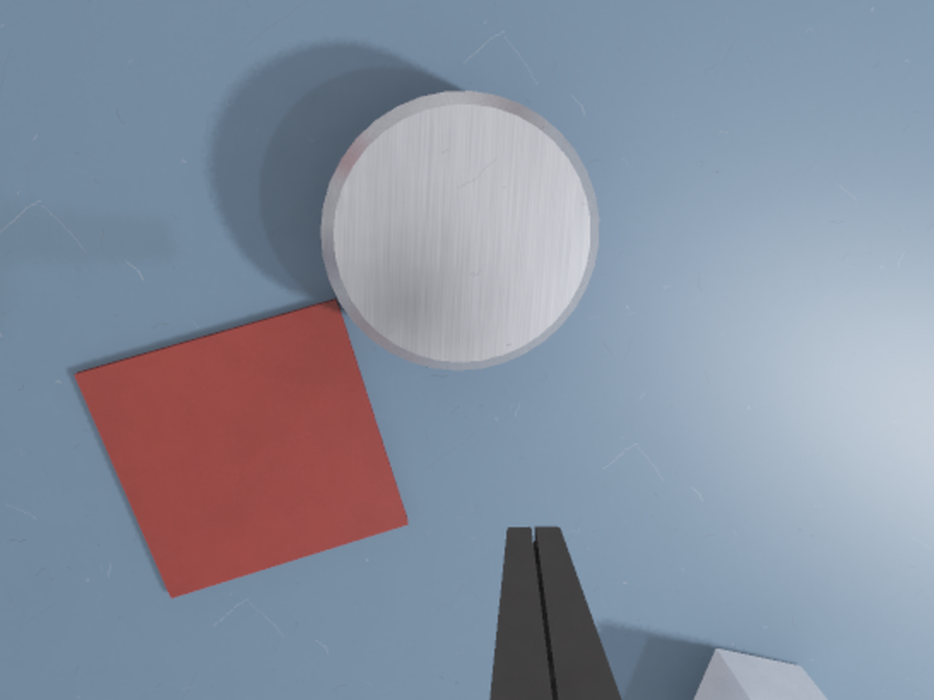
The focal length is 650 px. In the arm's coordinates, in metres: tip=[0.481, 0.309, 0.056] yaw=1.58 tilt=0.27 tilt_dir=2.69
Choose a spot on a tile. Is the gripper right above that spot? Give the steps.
Tile: at (247, 447)
Where the gripper would land: (464, 367)
Error right in the picture ≈ -0.075 m
Error up in the picture ≈ -0.035 m
Picture right, in the arm's axes = (cos(yaw), sin(yaw)) = (cos(1.58), sin(1.58)) = (-0.009, 1.000)
Picture up, in the arm's axes = (-sin(yaw), cos(yaw)) = (-1.000, -0.009)
Move = error right × picture right + error up × picture up = -0.075 × (-0.009, 1.000) + (-0.035) × (-1.000, -0.009) = (0.036, -0.075) m
Target = tip + move = (0.481, 0.309) + (0.036, -0.075) = (0.517, 0.234) m
Distance to move = √(0.036² + (-0.075)²) = 0.083 m
Lined up (within 0.02 m)? 0.083 ≥ 0.02, so no
